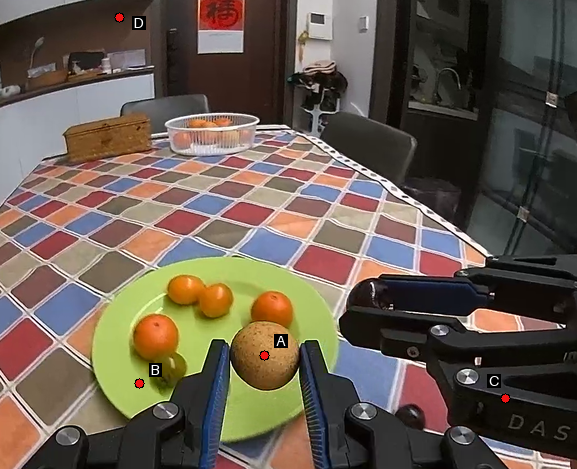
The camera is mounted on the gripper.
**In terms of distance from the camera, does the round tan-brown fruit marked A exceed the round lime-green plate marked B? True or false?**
False.

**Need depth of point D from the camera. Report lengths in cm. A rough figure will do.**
About 153 cm.

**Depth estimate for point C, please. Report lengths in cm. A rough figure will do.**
I'd say 7 cm.

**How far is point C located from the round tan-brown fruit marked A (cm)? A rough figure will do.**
Just about 8 cm.

